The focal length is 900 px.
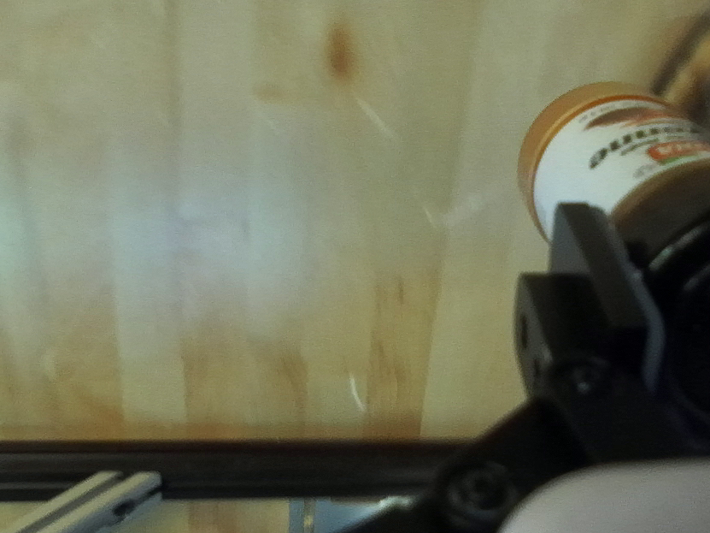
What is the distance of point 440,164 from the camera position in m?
0.367

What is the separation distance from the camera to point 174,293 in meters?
0.392

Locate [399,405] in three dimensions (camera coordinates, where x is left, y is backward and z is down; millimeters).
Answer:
(-22, -432, 66)

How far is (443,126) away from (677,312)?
0.763 feet

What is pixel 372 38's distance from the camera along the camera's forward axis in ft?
1.112

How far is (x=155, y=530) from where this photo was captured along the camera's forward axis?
46.4cm

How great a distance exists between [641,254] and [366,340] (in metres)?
0.271

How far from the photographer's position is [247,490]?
431mm

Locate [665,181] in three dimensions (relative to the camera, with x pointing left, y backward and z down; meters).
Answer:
(-0.055, -0.158, -0.015)

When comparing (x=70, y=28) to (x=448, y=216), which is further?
(x=448, y=216)

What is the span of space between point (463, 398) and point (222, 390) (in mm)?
114

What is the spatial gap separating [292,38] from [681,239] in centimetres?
22.6

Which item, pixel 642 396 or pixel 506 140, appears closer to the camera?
pixel 642 396

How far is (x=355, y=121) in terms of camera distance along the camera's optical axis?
35.6cm

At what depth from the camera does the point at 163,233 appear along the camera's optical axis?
14.83 inches

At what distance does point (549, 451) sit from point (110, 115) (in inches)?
10.97

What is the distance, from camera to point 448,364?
0.421 meters

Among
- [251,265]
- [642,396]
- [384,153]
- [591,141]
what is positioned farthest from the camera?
[251,265]

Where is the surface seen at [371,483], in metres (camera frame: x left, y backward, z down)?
(-0.008, -0.436, 0.105)

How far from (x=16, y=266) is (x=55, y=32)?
0.339 ft

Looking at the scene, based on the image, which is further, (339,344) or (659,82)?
(339,344)

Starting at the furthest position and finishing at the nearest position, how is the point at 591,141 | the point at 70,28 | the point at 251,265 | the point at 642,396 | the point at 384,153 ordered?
1. the point at 251,265
2. the point at 384,153
3. the point at 70,28
4. the point at 591,141
5. the point at 642,396

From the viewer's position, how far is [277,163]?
1.191ft
